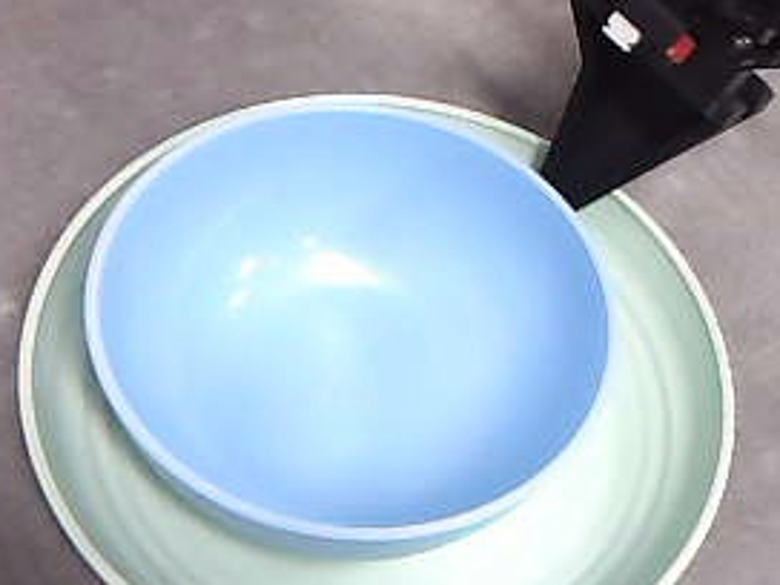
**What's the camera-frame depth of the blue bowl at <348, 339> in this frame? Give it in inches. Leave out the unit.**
15.7

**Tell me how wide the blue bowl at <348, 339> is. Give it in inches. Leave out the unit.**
5.3

